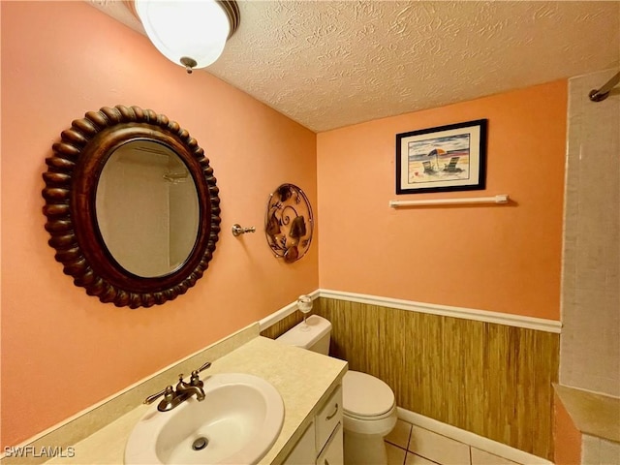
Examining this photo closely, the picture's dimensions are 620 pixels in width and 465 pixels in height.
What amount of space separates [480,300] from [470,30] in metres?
1.37

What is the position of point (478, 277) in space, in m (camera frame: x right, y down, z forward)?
(1.02, 0.27, 1.46)

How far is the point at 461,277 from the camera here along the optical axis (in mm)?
1507

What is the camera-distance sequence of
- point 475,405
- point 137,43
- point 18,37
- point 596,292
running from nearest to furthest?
point 18,37, point 137,43, point 596,292, point 475,405

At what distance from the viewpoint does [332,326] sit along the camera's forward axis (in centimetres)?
196

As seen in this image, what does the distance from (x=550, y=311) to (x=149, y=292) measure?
1.97 m

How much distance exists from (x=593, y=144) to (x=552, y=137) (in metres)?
0.16

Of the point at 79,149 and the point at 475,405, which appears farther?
the point at 475,405

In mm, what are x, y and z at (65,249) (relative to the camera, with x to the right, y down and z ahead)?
(-721, 50, 709)

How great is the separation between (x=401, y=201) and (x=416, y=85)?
2.19 ft

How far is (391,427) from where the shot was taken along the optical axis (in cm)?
132

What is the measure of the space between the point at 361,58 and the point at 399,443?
2235mm

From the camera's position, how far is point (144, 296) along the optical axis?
0.90 metres

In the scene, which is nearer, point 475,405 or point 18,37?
point 18,37

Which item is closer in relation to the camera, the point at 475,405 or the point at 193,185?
the point at 193,185

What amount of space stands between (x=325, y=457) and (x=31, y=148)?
1483 mm

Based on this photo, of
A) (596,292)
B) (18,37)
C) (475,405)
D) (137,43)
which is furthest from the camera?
(475,405)

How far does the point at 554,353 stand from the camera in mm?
1310

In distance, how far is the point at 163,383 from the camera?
96 centimetres

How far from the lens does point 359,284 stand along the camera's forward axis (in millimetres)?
1837

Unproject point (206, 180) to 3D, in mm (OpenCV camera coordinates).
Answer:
(-475, -239, 1108)

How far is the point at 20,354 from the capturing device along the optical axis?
65cm

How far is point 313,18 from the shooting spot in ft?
2.75
